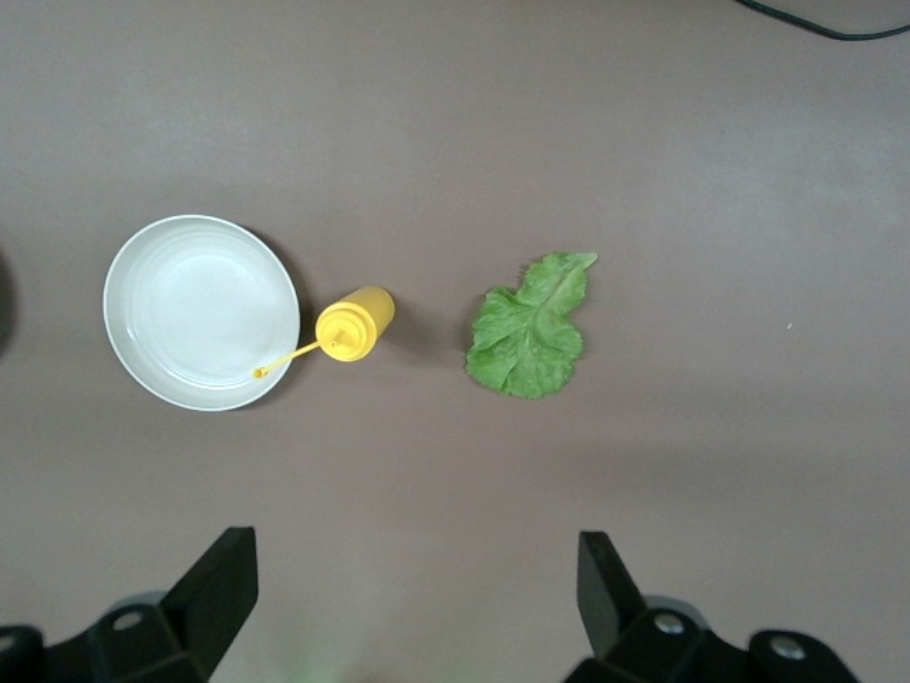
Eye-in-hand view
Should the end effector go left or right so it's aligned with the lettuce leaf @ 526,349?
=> It's right for the lettuce leaf @ 526,349.
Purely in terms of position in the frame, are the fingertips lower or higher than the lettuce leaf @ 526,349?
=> In the frame, the fingertips appear lower than the lettuce leaf @ 526,349.
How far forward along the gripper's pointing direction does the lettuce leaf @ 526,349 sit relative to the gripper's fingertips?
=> Something like 40.4 centimetres.
